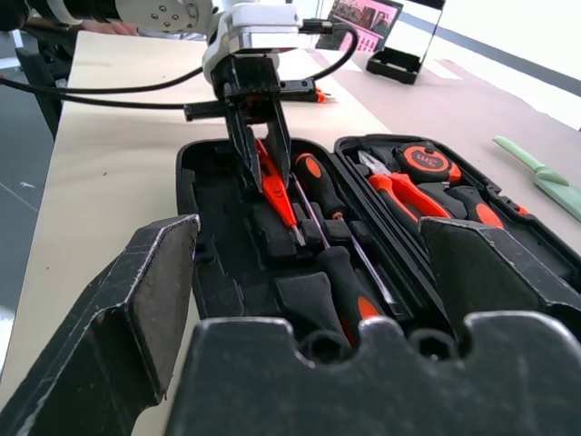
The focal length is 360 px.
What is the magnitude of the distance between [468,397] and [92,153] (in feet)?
1.158

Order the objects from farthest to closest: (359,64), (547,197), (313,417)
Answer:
(359,64) > (547,197) > (313,417)

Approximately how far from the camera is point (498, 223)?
29.6 centimetres

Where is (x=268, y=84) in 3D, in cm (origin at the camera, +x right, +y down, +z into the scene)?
(-1.4, -9.7, 26.5)

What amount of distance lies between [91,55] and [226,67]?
13.84 inches

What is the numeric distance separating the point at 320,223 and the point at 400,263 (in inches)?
2.51

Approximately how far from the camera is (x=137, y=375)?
64mm

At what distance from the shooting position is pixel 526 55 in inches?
32.59

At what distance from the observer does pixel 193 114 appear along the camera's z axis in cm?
28.2

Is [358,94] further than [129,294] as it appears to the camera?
Yes

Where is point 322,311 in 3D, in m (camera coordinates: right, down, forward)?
(0.020, 0.054, 0.203)

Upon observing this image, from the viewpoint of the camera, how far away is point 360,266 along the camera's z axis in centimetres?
24.9

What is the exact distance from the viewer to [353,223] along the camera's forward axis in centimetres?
27.3

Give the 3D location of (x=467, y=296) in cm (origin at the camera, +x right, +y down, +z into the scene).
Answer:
(4.0, 1.8, 7.8)

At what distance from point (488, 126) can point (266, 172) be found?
1.462 ft

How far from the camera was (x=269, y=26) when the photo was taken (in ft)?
0.768

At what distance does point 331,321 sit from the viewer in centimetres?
19.9

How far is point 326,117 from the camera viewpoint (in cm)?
47.8

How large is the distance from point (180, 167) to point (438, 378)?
0.848 feet

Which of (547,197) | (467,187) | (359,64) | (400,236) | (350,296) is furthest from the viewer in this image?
(359,64)

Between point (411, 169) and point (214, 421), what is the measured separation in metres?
0.339

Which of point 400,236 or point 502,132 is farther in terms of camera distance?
point 502,132

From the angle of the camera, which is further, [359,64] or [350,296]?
[359,64]
